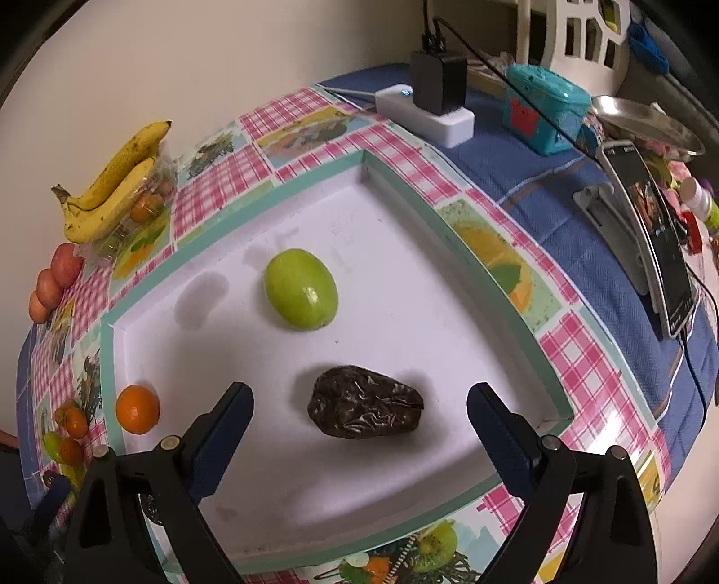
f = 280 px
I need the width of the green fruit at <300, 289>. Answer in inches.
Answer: ~1.5 inches
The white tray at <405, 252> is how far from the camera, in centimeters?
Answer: ~18.1 centimeters
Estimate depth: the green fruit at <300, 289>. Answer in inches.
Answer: ~5.7 inches
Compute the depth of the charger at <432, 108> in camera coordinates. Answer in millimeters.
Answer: ~208 millimeters
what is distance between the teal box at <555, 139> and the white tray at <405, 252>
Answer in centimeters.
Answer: ~21.7 centimeters
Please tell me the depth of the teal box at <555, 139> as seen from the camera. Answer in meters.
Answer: ~0.186 meters
